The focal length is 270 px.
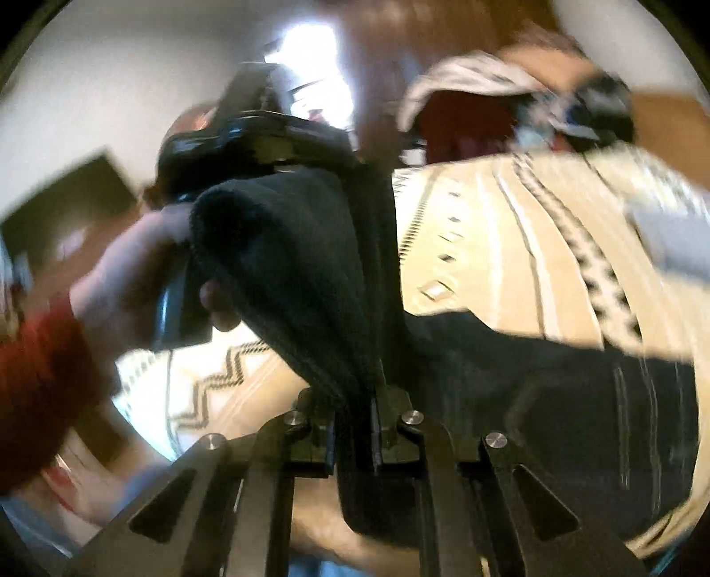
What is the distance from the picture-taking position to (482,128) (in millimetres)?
1255

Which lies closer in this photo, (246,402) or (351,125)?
(246,402)

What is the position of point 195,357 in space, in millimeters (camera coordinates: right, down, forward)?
(-255, 98, 380)

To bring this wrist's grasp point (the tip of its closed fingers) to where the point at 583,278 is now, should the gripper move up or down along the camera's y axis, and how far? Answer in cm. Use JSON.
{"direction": "up", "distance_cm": 6.6}

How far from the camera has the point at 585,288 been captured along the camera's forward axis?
31.0 cm

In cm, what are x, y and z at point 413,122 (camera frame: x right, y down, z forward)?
(38.9, -112.3, 147.7)

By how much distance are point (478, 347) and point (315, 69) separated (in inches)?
124.48

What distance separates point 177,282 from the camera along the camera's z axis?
5.01 inches

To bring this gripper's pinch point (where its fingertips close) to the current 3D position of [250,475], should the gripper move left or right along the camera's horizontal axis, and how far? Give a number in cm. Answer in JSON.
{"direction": "left", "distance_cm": 2.7}

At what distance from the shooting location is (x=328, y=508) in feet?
0.573

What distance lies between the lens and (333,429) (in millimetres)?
80

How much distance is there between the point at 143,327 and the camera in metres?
0.123

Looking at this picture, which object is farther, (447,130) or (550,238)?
(447,130)

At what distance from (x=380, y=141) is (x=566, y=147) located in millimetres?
1416

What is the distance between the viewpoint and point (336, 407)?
0.300 ft

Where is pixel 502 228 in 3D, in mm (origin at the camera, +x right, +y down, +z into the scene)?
(323, -147, 518)

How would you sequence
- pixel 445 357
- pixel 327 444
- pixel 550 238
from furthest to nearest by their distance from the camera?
pixel 550 238
pixel 445 357
pixel 327 444

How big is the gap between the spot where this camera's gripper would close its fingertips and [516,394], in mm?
184

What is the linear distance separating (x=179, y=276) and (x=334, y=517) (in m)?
0.210

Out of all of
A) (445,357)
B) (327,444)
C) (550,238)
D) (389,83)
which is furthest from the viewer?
(389,83)

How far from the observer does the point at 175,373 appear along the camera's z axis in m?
0.355

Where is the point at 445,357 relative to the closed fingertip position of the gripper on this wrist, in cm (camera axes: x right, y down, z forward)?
(9.7, 2.9, 14.8)

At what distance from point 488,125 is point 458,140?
0.224 meters

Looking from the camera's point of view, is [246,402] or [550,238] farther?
[550,238]

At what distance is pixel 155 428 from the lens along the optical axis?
0.870 ft

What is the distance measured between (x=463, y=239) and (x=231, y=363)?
0.474 metres
